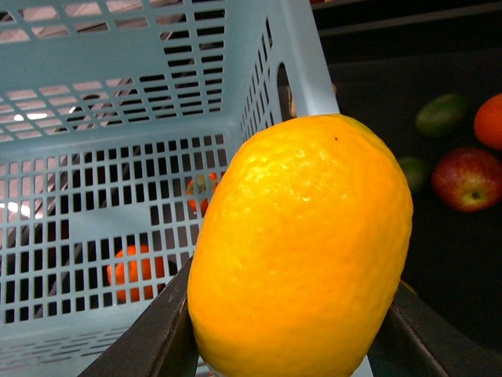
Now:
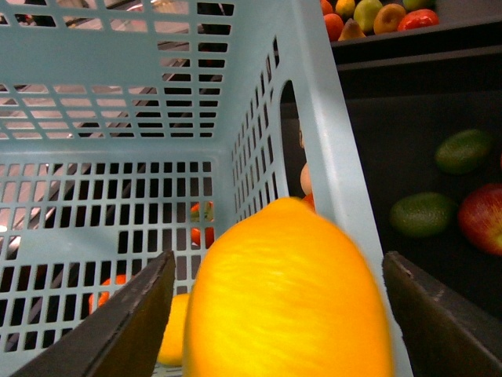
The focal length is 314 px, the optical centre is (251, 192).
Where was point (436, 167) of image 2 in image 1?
[415, 131]
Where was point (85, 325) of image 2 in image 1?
on the gripper
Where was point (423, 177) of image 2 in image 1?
[403, 141]
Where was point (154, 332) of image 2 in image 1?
on the gripper
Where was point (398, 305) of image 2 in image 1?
on the gripper
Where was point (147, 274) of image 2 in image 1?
on the gripper
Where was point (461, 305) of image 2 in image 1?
on the gripper
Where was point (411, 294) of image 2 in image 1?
on the gripper
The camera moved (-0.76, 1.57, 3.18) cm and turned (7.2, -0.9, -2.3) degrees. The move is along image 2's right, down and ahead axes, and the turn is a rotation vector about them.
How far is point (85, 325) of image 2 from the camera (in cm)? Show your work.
In image 1: it moves with the camera, so can't triangulate
Depth by eye ≈ 6.7 cm
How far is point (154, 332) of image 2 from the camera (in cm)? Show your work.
In image 1: it moves with the camera, so can't triangulate
Depth by eye ≈ 8.3 cm
